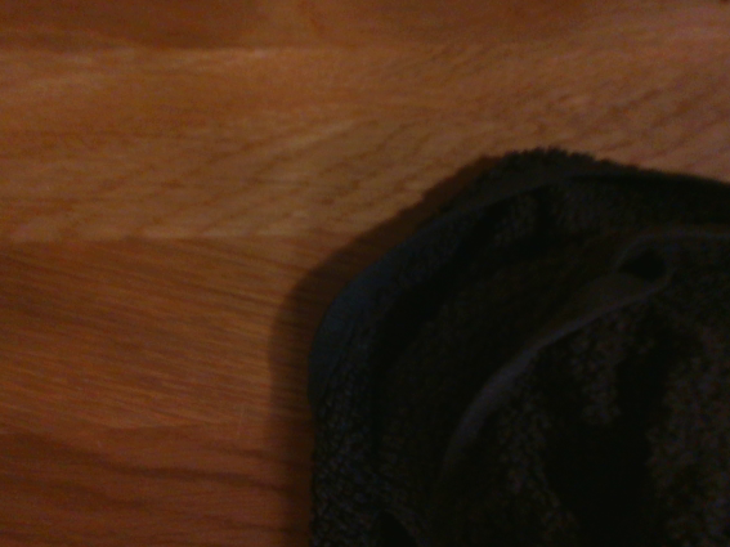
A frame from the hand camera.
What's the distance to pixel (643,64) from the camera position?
9.0 inches

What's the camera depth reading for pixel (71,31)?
8.8 inches

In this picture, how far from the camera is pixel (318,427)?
8.3 inches

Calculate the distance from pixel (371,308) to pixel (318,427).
1.4 inches

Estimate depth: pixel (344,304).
8.3 inches

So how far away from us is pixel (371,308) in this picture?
8.4 inches

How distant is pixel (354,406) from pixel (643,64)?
5.1 inches

